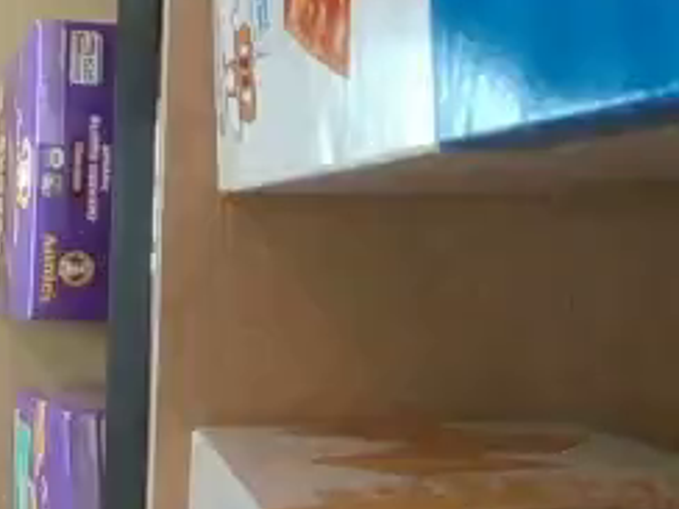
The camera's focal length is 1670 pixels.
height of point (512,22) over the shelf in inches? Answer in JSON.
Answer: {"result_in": 6.3}
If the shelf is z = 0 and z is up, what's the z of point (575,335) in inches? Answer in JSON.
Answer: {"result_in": 0.0}
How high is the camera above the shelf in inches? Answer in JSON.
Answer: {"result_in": 12.6}
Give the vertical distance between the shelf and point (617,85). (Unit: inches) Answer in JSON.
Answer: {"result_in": 7.2}
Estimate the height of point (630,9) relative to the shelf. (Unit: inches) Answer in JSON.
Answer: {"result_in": 7.4}
